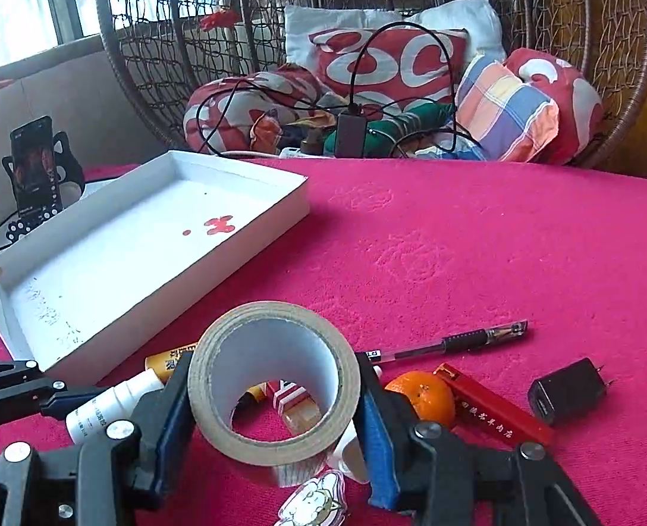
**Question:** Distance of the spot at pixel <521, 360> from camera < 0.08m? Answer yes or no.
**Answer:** no

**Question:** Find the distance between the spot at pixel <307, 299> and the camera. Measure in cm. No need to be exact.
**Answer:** 28cm

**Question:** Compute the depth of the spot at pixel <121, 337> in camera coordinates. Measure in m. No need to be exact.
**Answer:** 0.23m

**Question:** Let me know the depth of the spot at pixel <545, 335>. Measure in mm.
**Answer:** 218mm

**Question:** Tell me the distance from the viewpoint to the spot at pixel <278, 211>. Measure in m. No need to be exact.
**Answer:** 0.33m

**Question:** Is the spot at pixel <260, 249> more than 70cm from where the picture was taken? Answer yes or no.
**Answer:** no

